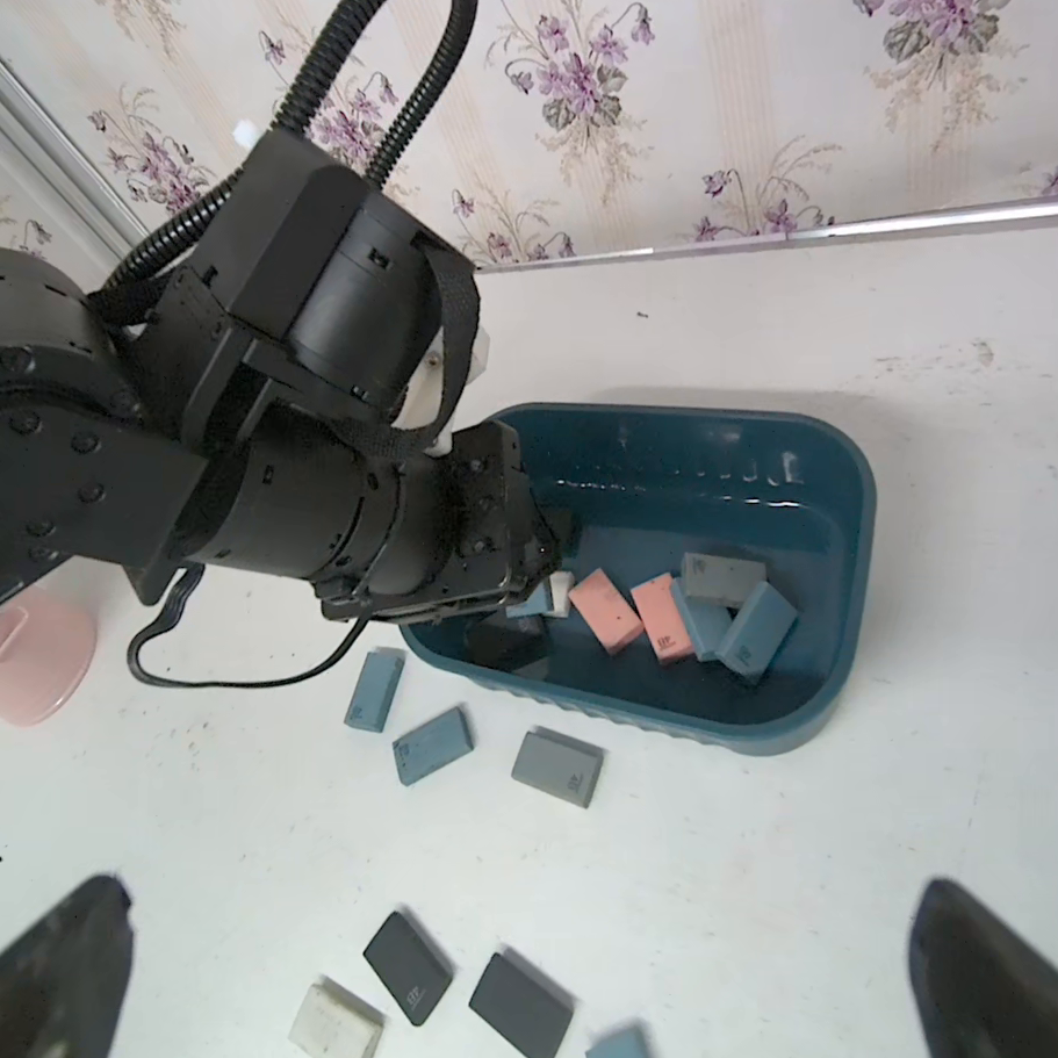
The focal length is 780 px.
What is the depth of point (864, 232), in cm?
56.5
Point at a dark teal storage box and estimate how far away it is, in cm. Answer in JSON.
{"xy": [756, 486], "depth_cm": 45.3}
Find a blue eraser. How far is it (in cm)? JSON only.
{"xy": [384, 664], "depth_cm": 49.4}
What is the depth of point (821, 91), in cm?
52.0
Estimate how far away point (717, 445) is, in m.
0.44
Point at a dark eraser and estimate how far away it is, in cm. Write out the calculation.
Pixel: (400, 955)
Edge pixels: (379, 930), (436, 1003)
Span in pixels = √((436 - 379)² + (1003 - 930)²) = 93 px
Actual span ≈ 4.4 cm
Depth = focal length × actual span / span in pixels = 780 × 4.4 / 93 = 36.9 cm
